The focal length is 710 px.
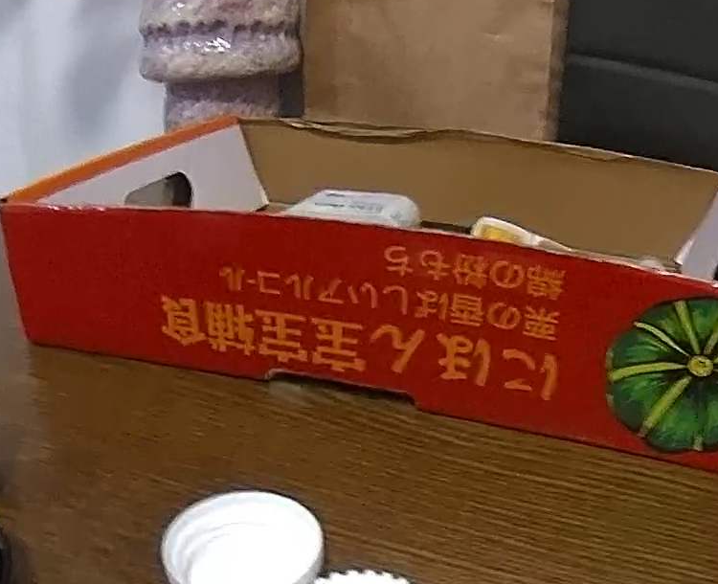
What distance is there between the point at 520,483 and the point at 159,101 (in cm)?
61.3

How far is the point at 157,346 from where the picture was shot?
0.290 m

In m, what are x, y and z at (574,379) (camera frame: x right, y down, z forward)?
(0.073, 0.028, 0.233)

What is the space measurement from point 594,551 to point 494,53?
0.397m

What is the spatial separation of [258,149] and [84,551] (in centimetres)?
35.0

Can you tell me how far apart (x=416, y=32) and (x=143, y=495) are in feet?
1.365

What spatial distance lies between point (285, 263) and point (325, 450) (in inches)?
2.64

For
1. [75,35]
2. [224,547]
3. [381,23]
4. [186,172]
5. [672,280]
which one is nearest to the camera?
[224,547]

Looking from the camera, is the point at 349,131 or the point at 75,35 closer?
the point at 349,131

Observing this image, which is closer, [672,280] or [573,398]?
[672,280]

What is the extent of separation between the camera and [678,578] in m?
0.180

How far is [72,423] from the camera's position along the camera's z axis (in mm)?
254

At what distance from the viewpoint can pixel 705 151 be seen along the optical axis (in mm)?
420

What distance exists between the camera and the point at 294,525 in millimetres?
178

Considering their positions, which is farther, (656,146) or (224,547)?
(656,146)

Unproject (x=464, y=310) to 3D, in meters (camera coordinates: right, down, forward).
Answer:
(0.035, 0.006, 0.237)

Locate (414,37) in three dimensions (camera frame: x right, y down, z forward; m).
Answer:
(0.040, -0.196, 0.518)

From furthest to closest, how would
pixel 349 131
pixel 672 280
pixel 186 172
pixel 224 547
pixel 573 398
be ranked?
pixel 349 131 → pixel 186 172 → pixel 573 398 → pixel 672 280 → pixel 224 547

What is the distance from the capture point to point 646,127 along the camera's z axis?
0.432 metres

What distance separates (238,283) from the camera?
26.3 centimetres

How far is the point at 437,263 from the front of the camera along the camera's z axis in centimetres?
23.4

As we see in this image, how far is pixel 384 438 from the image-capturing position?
0.246 metres
